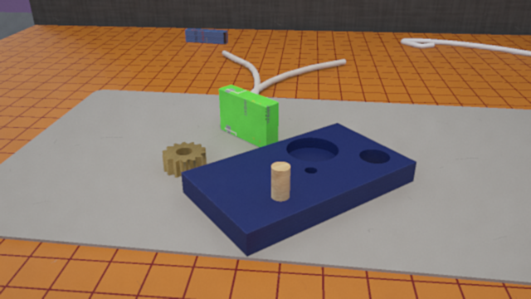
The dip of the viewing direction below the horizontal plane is 27°.
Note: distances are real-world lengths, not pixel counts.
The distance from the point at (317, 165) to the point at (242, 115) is 95 mm.
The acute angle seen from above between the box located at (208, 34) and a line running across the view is 13°.
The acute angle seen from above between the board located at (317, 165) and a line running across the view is 35°.
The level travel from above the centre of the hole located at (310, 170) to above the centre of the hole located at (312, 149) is 33 mm.
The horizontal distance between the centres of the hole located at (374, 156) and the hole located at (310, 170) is 53 mm.
